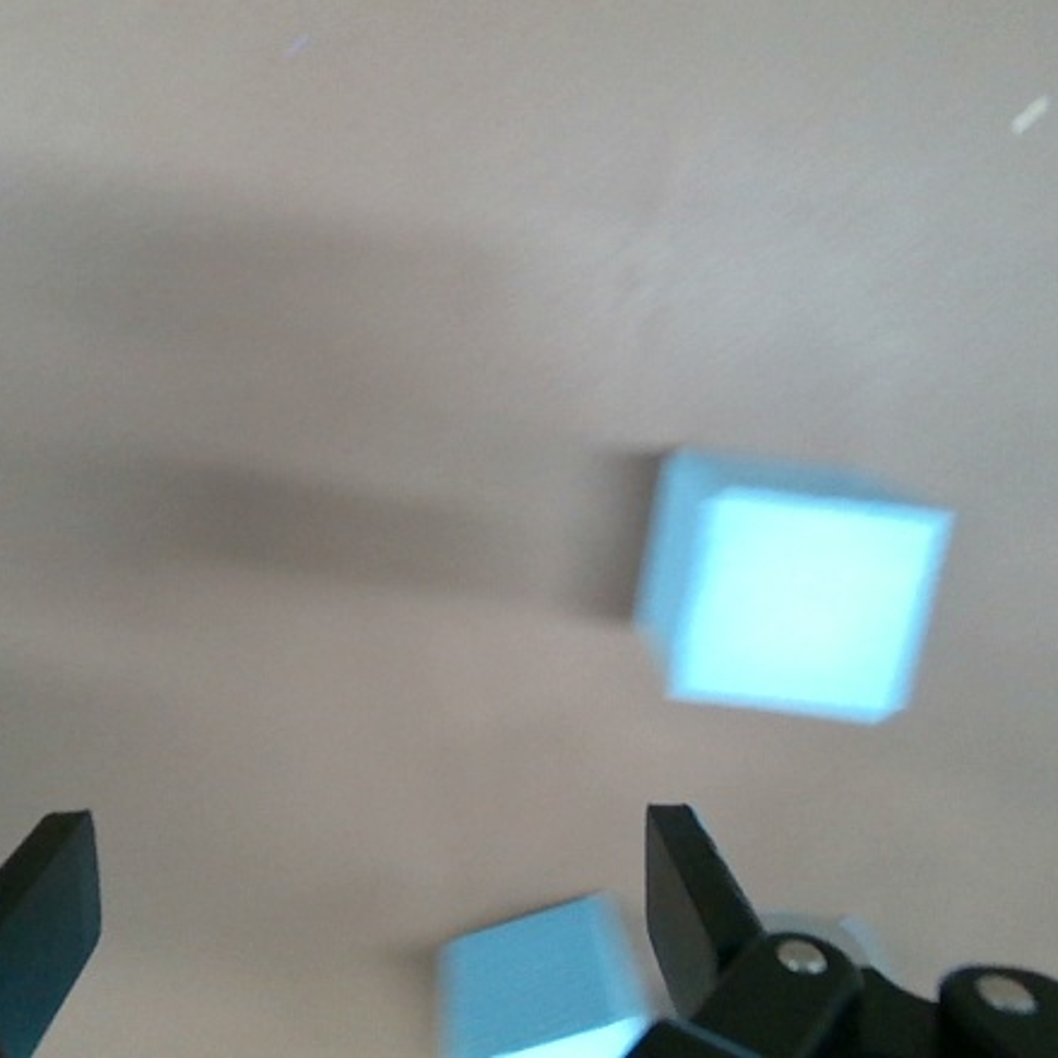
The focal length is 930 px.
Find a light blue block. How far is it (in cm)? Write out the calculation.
Pixel: (789, 575)
Opposite edges: (646, 566), (928, 613)
Size in the image = √((928 − 646)² + (613 − 566)²) = 286 px
True size ≈ 8.3 cm
Distance from the camera = focal length × true size / size in the image = 930 × 8.3 / 286 = 27.0 cm
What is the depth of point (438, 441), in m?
0.301
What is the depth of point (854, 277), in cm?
28.5
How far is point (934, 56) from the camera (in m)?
0.269
